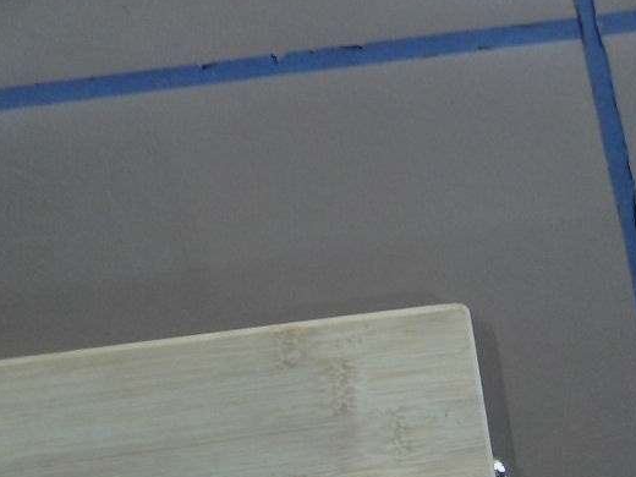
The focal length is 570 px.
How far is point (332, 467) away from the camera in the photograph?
20.3 cm

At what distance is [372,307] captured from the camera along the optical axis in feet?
0.76

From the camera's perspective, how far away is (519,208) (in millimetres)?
238

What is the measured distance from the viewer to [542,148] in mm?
242

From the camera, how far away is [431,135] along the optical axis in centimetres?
24.2

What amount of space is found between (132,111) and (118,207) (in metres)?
0.04

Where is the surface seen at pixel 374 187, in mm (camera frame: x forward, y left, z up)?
(238, -24, 21)

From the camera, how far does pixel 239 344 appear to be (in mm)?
209

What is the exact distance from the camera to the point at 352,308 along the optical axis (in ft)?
0.76

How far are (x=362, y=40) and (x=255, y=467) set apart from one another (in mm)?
178

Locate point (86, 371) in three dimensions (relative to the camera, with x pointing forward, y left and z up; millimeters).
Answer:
(209, 85, -48)

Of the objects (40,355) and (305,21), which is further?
(305,21)

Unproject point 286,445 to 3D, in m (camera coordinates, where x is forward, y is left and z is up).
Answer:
(0.204, 0.011, -0.074)

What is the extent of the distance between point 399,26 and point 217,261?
0.13 m

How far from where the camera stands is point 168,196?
0.777 ft

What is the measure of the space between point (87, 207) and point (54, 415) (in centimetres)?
8.2

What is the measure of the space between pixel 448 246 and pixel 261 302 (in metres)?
0.08

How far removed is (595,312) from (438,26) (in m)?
0.14

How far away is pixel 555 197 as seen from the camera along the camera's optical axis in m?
0.24

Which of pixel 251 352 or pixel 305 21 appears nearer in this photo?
pixel 251 352
